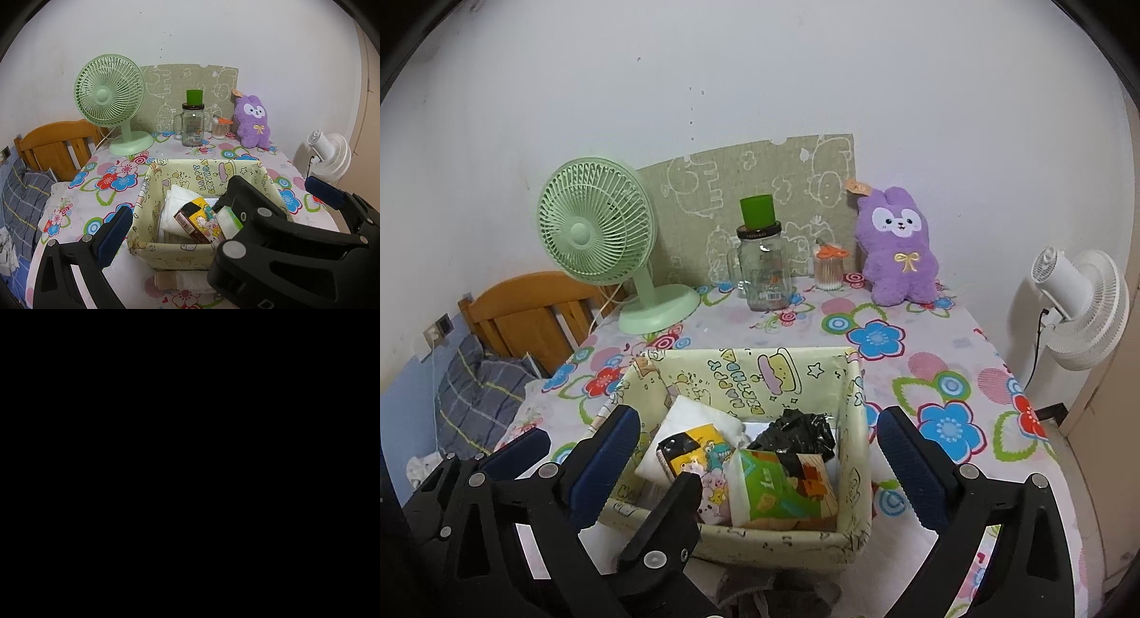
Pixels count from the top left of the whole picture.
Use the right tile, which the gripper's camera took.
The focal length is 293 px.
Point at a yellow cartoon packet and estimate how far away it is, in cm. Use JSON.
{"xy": [698, 447], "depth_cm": 19.8}
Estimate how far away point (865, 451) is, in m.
0.14
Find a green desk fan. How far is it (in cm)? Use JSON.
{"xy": [593, 237], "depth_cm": 36.1}
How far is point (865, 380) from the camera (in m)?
0.32
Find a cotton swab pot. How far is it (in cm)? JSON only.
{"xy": [829, 270], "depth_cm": 50.3}
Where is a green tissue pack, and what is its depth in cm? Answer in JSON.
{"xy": [779, 489], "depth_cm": 16.4}
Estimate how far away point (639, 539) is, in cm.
6.5
